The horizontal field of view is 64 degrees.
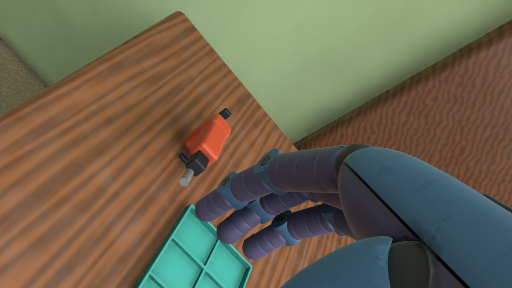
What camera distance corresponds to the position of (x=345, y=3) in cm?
113.2

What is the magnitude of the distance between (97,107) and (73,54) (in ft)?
2.93

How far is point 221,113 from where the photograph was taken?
0.90 m

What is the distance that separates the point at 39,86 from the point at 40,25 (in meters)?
0.24

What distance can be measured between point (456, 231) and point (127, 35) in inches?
56.60

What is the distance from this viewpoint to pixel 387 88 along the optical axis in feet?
4.02

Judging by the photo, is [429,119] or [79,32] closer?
[429,119]

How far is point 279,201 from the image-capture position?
0.21 m

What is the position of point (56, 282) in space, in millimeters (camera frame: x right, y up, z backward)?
(-264, -183, -543)

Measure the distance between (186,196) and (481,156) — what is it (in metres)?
0.80

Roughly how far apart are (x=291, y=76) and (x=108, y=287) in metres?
0.88

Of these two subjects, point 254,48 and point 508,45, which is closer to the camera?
point 508,45

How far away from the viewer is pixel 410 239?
3.64 inches

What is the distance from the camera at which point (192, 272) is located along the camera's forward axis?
2.325 feet

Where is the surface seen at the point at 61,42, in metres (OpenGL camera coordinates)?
(-0.700, 0.365, -1.476)

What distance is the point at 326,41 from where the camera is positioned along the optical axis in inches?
47.34

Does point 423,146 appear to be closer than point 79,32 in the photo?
Yes

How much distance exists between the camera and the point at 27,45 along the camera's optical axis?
152.7 centimetres

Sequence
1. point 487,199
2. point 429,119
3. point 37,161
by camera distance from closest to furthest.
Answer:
point 487,199
point 37,161
point 429,119

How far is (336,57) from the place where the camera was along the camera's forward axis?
1219 mm

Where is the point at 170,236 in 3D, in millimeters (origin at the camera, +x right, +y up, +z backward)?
(-144, -156, -692)

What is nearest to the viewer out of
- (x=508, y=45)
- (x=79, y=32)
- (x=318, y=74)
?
(x=508, y=45)

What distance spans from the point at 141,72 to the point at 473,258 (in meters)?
0.84
